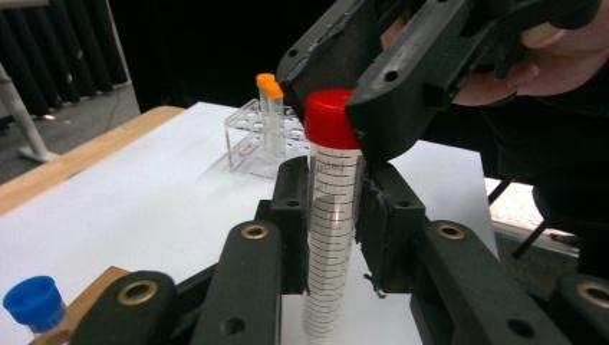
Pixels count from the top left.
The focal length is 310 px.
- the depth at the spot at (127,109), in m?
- 2.058 meters
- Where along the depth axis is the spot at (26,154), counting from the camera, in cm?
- 151.4 centimeters
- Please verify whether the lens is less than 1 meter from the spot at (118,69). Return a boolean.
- False
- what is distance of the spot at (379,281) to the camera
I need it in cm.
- 8.2 centimeters
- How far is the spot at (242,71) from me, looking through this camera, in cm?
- 117.6 centimeters
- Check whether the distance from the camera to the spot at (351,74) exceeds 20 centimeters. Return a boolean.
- False
